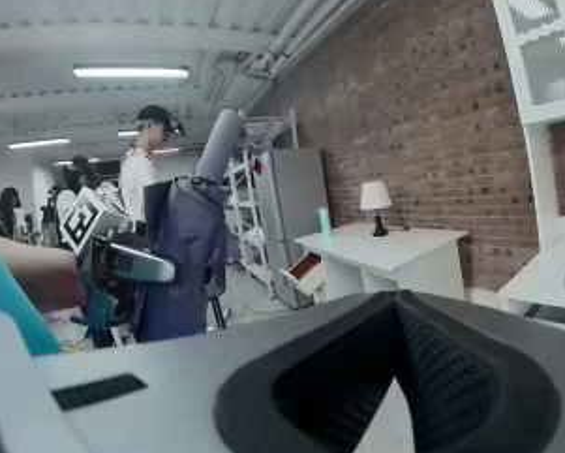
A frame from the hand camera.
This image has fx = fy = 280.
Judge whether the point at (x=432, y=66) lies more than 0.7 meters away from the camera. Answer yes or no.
Yes.
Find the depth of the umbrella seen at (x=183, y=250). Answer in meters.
0.332
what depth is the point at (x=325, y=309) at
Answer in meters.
0.105
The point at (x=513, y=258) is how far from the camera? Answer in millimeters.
1156
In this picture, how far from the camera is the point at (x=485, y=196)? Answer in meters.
1.229
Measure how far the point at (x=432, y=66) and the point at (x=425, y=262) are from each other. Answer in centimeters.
113.8
